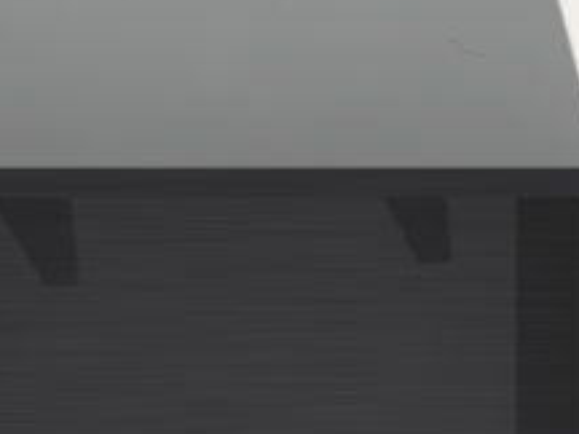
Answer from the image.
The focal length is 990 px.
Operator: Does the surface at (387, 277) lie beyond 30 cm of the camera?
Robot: No
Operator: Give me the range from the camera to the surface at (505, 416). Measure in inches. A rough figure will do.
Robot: Close to 7 in.
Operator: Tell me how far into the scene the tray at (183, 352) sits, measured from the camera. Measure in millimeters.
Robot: It's 166 mm away.
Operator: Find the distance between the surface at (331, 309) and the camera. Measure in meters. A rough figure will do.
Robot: 0.17 m.
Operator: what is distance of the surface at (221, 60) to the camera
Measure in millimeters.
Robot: Its depth is about 167 mm.
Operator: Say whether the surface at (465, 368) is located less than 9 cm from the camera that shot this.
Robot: No
